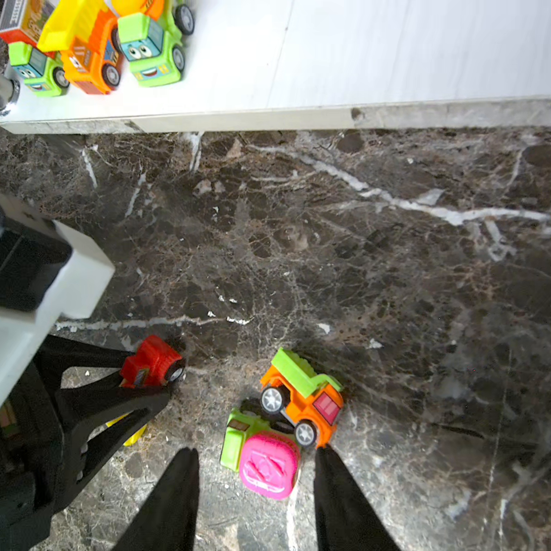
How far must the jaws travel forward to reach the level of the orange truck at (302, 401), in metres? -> 0.056 metres.
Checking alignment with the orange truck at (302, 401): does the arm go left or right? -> Right.
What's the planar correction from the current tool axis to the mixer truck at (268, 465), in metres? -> 0.008 metres right, then 0.056 metres down.
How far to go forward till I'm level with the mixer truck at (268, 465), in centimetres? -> 3.7 centimetres.
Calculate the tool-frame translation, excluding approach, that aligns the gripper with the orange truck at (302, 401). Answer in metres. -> 0.026 metres right, then 0.035 metres down.
